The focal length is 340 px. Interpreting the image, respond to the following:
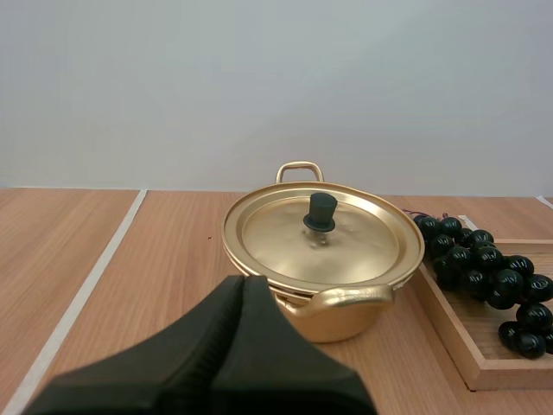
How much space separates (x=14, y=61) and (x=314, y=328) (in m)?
0.444

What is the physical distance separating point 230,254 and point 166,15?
0.290m

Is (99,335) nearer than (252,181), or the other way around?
(99,335)

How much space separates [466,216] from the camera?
469 mm

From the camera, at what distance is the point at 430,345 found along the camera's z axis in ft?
0.909

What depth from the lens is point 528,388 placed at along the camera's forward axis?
0.807 ft

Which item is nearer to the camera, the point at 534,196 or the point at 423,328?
the point at 423,328

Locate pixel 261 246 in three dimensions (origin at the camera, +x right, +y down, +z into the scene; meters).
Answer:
(-0.015, 0.035, 0.268)

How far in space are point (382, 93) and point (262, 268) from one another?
0.305 m

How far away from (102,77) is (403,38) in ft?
1.196

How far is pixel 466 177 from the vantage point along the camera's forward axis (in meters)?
0.507

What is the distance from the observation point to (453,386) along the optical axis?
0.246m

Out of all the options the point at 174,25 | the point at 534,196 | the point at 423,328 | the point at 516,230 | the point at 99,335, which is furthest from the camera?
the point at 534,196

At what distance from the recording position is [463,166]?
497 millimetres

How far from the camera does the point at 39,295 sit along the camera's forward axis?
0.304m

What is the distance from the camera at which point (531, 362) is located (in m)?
0.240

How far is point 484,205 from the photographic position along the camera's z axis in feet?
1.641

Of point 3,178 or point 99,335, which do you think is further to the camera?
point 3,178

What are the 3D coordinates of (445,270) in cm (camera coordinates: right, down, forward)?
(14.8, 6.1, 30.2)

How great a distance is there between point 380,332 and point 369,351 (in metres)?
0.024

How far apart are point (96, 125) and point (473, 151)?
1.712 ft

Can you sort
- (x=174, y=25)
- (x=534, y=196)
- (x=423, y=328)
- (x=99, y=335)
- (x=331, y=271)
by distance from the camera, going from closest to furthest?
1. (x=331, y=271)
2. (x=99, y=335)
3. (x=423, y=328)
4. (x=174, y=25)
5. (x=534, y=196)

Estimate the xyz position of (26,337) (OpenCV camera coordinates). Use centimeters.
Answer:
(-20.1, 10.7, 26.5)
